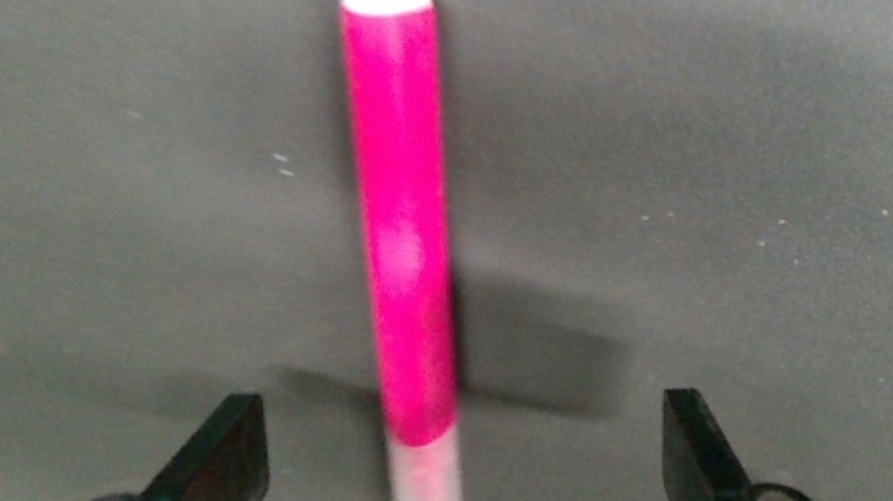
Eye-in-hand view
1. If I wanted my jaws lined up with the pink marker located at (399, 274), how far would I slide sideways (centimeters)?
left 1.2
